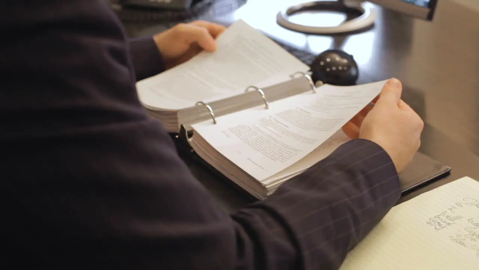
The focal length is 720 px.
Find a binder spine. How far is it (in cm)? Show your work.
Location: (188, 134)
Endpoints: (176, 136), (310, 75)
Size in the image = √((310 − 176)² + (136 − 75)²) = 147 px
Actual size ≈ 19.1 cm
Depth = focal length × actual size / size in the image = 720 × 19.1 / 147 = 93.6 cm
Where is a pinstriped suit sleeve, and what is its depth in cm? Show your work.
Location: (145, 57)
Endpoints: (138, 37), (152, 75)
Size in the image = √((152 − 138)² + (75 − 37)²) = 40 px
Actual size ≈ 6.3 cm
Depth = focal length × actual size / size in the image = 720 × 6.3 / 40 = 113.4 cm
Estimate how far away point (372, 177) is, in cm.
78.8
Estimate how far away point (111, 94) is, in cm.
64.9
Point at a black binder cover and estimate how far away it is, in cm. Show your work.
Location: (407, 178)
Endpoints: (177, 149), (447, 174)
Size in the image = √((447 − 177)² + (174 − 149)²) = 271 px
Actual size ≈ 32.6 cm
Depth = focal length × actual size / size in the image = 720 × 32.6 / 271 = 86.6 cm
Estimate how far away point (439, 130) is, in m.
0.952
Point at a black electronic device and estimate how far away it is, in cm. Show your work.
Location: (335, 68)
Endpoints: (310, 64), (358, 72)
Size in the image = √((358 − 310)² + (72 − 64)²) = 49 px
Actual size ≈ 7.0 cm
Depth = focal length × actual size / size in the image = 720 × 7.0 / 49 = 102.9 cm
